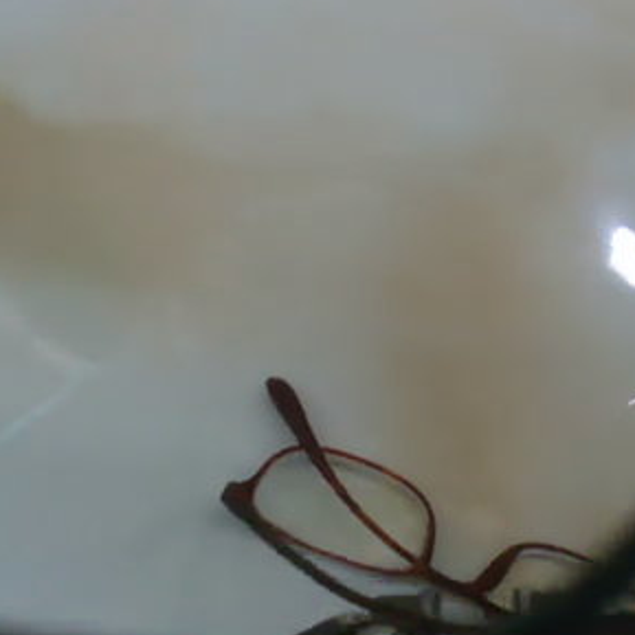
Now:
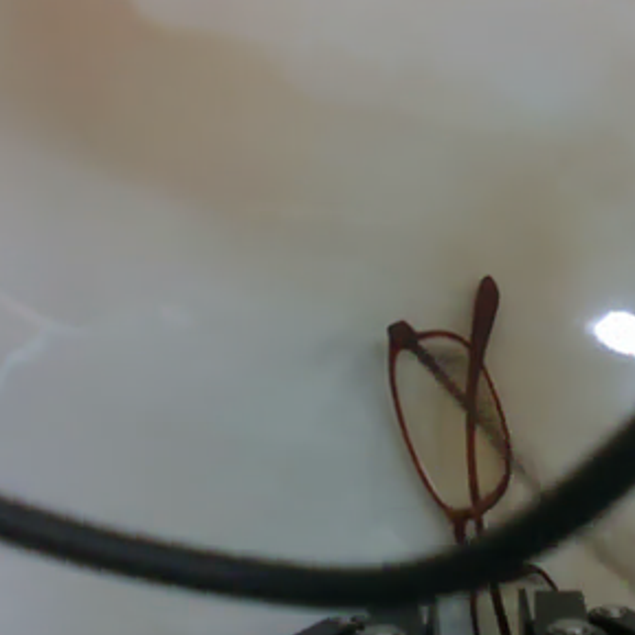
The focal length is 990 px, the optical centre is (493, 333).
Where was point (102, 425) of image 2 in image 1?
[87, 514]
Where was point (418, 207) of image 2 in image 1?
[355, 239]
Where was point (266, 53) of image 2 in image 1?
[171, 119]
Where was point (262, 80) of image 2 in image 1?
[172, 146]
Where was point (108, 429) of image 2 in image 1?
[94, 517]
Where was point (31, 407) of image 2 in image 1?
[15, 511]
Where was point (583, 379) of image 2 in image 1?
[554, 374]
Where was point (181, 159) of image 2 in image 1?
[108, 241]
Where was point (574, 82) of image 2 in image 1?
[486, 82]
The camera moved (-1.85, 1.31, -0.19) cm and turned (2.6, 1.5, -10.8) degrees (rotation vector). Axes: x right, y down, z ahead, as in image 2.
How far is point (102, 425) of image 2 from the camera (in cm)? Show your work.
In image 1: (87, 514)
Lens distortion: small
Without the rotation = (87, 514) rotated by (-2.6, -1.5, 10.8) degrees = (22, 479)
Parallax in x = 22 - 102 = -80 px
Pixels from centre = 22 - 493 = -471 px
Depth = (focal length × move right - pixels from centre × move ahead) / parallax = (990 × (-1.85) - (-471) × (-0.19)) / (-80) = (-1831.5 - 89.49) / (-80) = -1920.99 / (-80) = 24.0 cm
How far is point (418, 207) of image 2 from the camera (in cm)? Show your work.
In image 1: (355, 239)
Lens distortion: small
Without the rotation = (355, 239) rotated by (-2.6, -1.5, 10.8) degrees = (345, 257)
Parallax in x = 345 - 418 = -73 px
Pixels from centre = 345 - 493 = -148 px
Depth = (focal length × move right - pixels from centre × move ahead) / parallax = (990 × (-1.85) - (-148) × (-0.19)) / (-73) = (-1831.5 - 28.12) / (-73) = -1859.62 / (-73) = 25.5 cm
